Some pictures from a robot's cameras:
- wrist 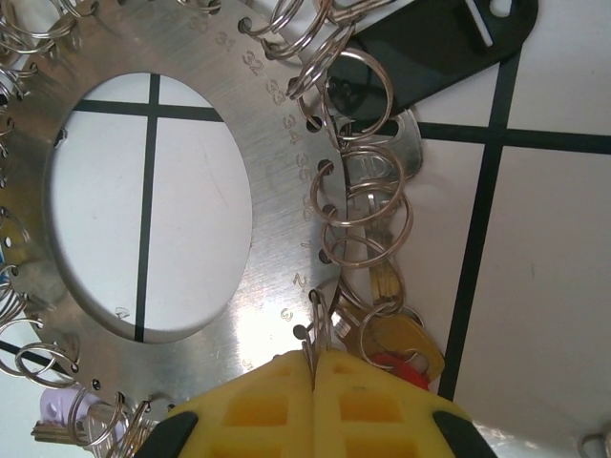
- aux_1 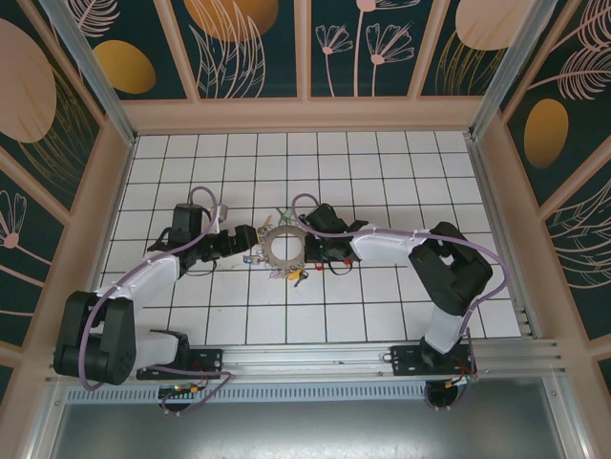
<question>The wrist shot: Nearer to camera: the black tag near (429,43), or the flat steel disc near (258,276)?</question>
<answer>the black tag</answer>
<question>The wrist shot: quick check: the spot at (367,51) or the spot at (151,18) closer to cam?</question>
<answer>the spot at (367,51)</answer>
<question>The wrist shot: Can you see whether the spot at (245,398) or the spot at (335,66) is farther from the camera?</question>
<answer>the spot at (335,66)</answer>
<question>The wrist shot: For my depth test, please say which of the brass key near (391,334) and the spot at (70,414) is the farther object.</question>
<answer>the spot at (70,414)</answer>
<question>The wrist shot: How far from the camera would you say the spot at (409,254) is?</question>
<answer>9.6 cm</answer>
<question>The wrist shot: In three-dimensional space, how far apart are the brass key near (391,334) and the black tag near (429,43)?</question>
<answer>7.2 cm</answer>
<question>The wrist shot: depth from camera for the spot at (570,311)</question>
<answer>8.5 cm</answer>
